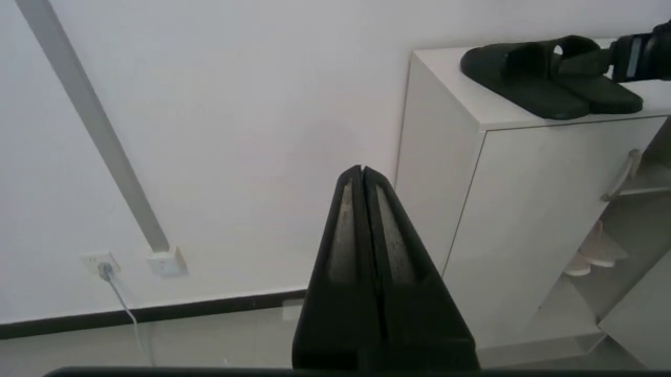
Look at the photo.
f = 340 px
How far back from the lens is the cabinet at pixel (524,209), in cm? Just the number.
55.4
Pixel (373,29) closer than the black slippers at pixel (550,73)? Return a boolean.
False
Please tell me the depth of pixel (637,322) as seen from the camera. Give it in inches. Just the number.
34.2
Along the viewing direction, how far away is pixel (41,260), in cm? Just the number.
91.6
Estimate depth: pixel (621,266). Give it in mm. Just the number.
901
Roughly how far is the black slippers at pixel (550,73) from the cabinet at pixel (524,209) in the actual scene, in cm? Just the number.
21.4
